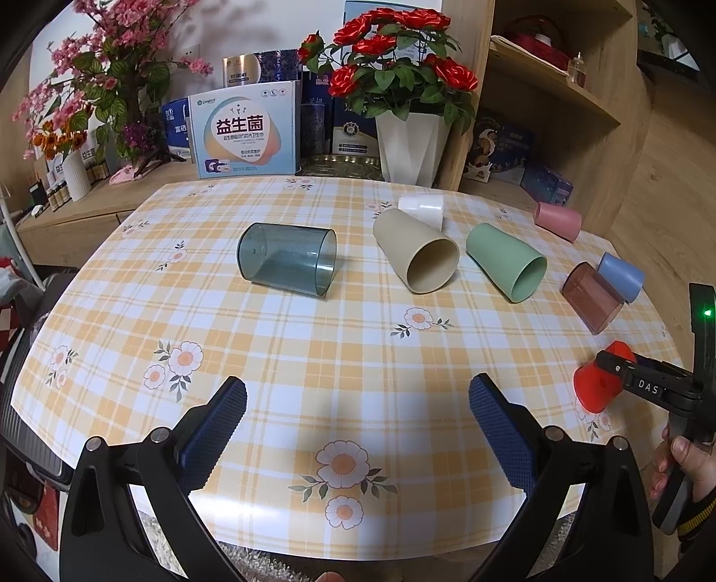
Prompt: If the camera were pointing due north, would the grey-blue cup at column 289, row 257 be east or west of the beige cup at column 428, row 271?
Response: west

Prompt: Would a robot be mistaken if it reported that the grey-blue cup at column 289, row 257 appears left of the beige cup at column 428, row 271 in the camera image?
Response: no

